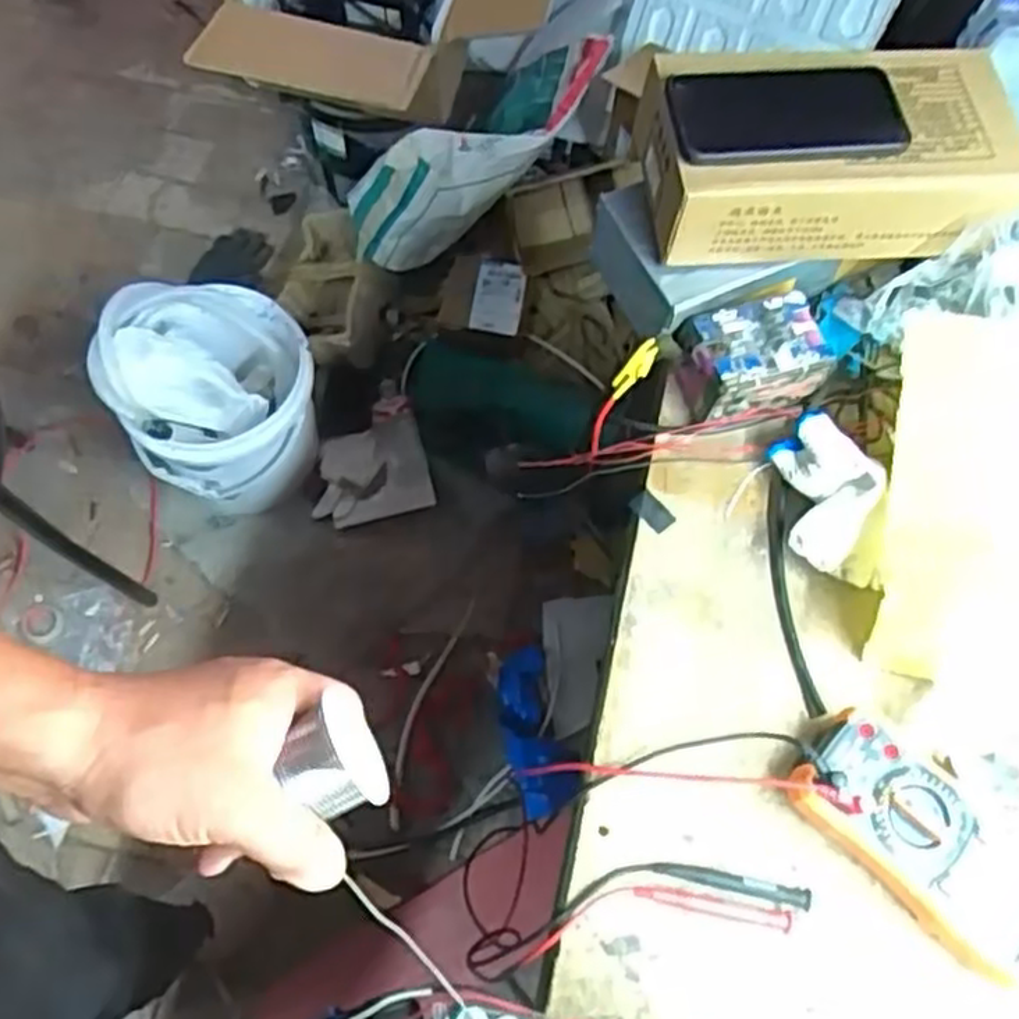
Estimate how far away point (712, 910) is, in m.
0.571
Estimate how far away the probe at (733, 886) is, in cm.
58.6
